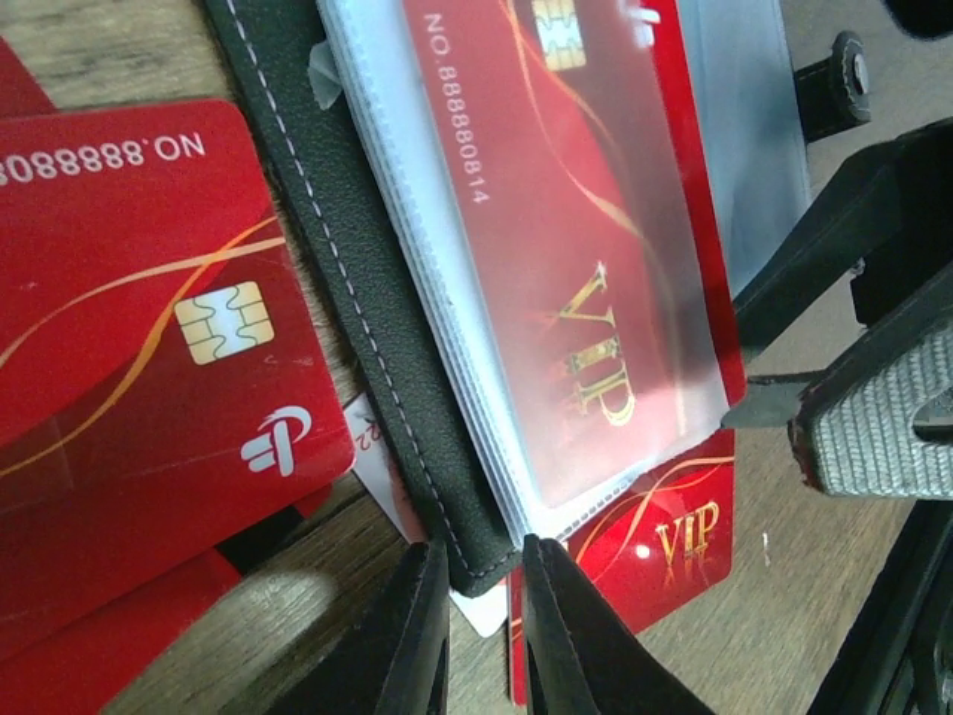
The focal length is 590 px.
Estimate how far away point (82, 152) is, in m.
0.07
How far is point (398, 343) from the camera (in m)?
0.09
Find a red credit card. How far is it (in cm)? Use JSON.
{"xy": [584, 197], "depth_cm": 10.1}
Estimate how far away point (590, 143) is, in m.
0.10
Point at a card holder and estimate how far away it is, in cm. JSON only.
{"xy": [308, 142], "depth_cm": 8.0}
